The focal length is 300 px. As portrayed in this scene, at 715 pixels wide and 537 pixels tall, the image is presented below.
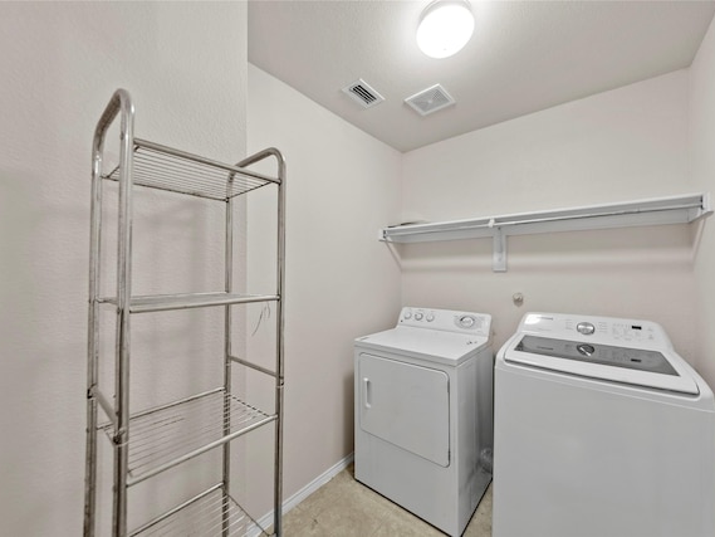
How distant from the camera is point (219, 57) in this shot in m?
1.16

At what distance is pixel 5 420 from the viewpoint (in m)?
0.74

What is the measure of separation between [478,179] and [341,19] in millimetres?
1478

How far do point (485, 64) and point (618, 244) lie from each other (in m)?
1.29

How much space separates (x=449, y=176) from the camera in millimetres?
2480

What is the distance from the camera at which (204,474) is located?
3.59ft

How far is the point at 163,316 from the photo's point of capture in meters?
1.00

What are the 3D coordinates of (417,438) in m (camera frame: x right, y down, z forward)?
(0.34, 0.96, 1.71)

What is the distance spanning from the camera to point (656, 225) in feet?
5.65

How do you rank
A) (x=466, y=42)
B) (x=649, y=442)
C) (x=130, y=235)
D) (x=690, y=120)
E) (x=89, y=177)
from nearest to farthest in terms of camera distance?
(x=130, y=235) → (x=89, y=177) → (x=649, y=442) → (x=466, y=42) → (x=690, y=120)

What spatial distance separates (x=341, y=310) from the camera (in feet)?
6.91

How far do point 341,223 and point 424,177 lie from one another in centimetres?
99

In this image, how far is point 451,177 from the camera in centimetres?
247

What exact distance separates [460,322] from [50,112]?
2225 millimetres

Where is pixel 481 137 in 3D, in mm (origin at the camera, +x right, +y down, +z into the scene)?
(944, -997, 2321)

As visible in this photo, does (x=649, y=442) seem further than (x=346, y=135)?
No

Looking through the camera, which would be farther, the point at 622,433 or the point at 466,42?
the point at 466,42

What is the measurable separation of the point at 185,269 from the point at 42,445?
0.59m

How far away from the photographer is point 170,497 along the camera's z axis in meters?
1.01

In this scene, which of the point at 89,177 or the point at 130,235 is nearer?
the point at 130,235

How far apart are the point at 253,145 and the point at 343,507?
214 cm

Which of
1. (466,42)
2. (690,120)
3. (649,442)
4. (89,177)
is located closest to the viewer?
(89,177)

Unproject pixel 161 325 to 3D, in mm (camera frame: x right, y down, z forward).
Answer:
(-665, 191, 1003)
